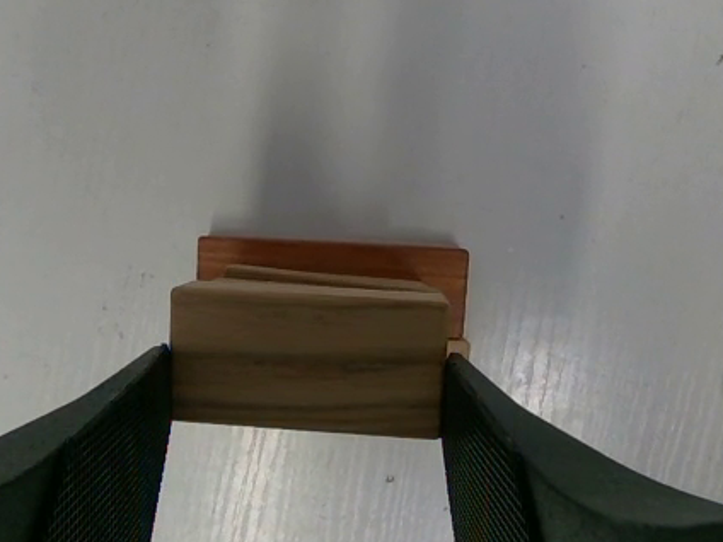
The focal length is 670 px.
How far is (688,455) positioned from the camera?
240mm

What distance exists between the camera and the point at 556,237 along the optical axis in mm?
235

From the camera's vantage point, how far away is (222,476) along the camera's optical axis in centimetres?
24.0

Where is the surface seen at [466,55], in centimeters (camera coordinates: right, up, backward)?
(3.6, 7.4, -23.0)

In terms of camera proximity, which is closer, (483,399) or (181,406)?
(483,399)

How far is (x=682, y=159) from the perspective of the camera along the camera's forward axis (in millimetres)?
233

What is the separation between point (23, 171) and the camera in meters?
0.23

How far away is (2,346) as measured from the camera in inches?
9.29

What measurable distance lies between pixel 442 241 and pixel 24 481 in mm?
176

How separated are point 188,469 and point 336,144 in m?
0.13

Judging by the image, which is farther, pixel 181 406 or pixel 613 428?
pixel 613 428

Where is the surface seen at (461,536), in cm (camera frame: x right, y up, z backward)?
(1.8, -4.9, -12.3)

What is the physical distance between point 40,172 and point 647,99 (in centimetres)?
21.3

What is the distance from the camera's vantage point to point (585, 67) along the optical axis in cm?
23.1

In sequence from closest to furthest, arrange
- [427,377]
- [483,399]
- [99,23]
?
[483,399]
[427,377]
[99,23]

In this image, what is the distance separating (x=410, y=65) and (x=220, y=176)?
7.6 cm

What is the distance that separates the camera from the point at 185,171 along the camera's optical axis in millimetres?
232

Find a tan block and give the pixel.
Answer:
[307, 357]
